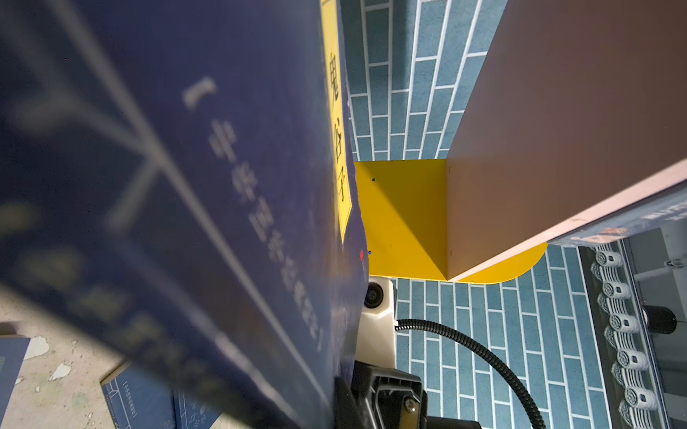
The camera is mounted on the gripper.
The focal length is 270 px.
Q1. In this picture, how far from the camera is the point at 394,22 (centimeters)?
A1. about 45 cm

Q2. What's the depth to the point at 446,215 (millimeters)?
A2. about 461 mm

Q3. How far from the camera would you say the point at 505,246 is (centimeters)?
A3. about 23 cm

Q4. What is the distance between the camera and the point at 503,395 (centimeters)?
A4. about 70 cm

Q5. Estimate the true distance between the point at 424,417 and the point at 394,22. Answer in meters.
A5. about 0.49 m

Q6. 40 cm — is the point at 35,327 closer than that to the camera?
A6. yes

